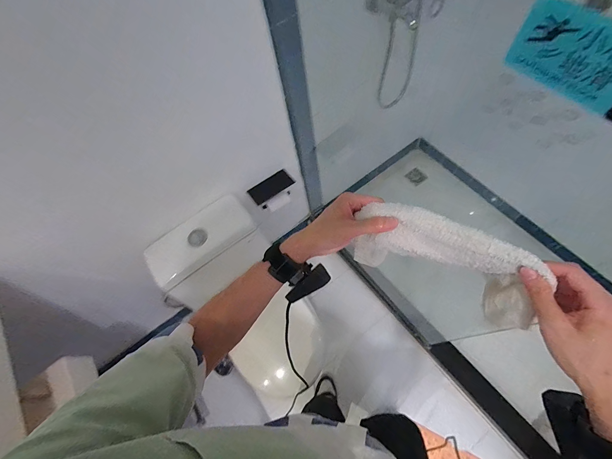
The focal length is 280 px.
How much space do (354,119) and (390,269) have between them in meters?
0.702

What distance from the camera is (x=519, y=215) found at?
1368mm

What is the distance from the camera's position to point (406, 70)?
1.009 m

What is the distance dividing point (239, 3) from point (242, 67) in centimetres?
12.4

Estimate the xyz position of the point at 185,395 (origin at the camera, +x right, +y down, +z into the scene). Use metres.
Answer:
(-0.132, 0.183, 0.311)

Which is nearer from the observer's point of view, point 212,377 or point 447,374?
point 212,377

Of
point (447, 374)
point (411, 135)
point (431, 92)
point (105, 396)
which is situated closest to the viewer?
point (105, 396)

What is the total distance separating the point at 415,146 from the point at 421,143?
35 mm

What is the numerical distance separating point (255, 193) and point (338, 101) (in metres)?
0.431

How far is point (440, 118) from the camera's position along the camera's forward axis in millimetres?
1485

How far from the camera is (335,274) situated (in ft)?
4.506

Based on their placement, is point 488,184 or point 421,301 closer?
point 421,301

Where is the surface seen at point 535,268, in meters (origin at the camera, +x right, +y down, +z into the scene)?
(0.237, 0.041, 0.294)

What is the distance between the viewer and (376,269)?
135.0 centimetres

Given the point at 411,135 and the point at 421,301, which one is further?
the point at 411,135

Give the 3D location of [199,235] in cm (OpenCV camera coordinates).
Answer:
(-34.8, 1.8, 92.9)

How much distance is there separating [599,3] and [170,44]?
1099mm

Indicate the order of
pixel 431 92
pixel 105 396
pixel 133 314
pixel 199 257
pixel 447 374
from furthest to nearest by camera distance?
pixel 431 92, pixel 447 374, pixel 133 314, pixel 199 257, pixel 105 396

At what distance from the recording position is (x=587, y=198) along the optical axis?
1242 millimetres

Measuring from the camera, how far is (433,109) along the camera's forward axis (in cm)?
146.9

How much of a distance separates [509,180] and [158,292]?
5.372 ft

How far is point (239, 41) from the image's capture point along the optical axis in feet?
2.010

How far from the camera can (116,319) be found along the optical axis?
990 mm
